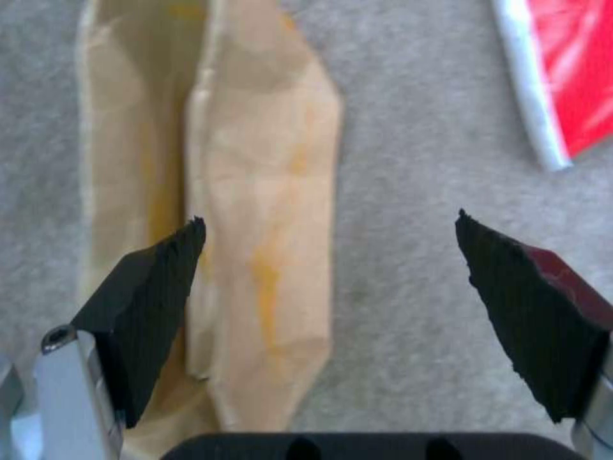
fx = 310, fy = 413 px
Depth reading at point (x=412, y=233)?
It's roughly 17.3 cm from the lens.
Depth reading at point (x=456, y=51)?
It's roughly 16.6 cm from the lens.
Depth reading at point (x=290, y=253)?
It's roughly 17.2 cm from the lens.
